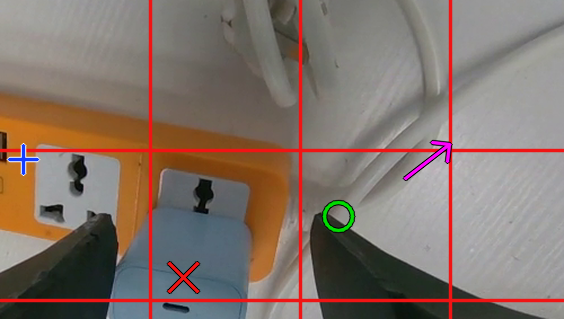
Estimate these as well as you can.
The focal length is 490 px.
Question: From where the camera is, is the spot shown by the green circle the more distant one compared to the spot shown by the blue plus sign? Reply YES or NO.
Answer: YES.

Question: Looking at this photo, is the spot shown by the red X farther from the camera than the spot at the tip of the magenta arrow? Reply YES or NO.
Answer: NO.

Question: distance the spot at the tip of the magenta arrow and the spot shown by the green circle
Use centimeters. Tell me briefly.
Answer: Close to 5.2 cm.

